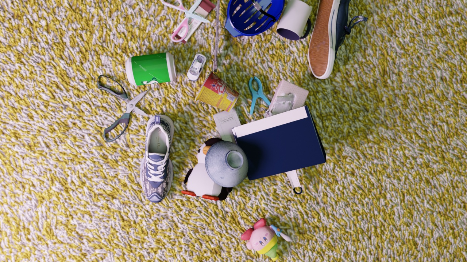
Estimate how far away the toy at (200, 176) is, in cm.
102.1
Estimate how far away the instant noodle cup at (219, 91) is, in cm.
101.9
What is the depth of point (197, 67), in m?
1.034
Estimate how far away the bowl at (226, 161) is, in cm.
94.2
